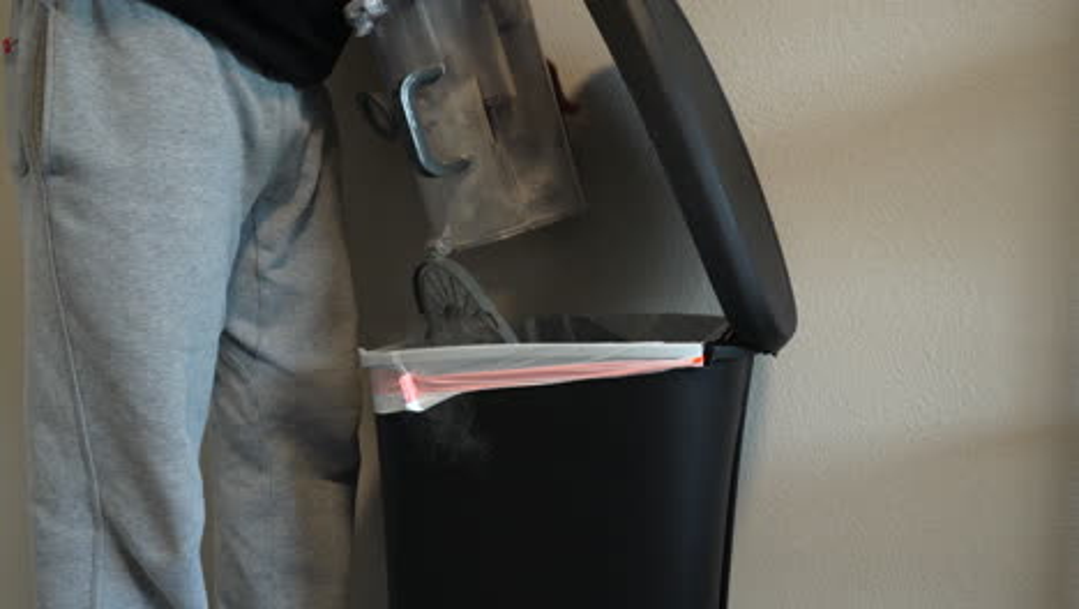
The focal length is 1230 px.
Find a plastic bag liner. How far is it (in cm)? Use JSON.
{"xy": [536, 358], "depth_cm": 119.0}
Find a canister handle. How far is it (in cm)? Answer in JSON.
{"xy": [418, 130], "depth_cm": 134.9}
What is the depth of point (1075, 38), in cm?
126.6
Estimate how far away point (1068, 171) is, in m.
1.273
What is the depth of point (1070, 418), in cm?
128.6
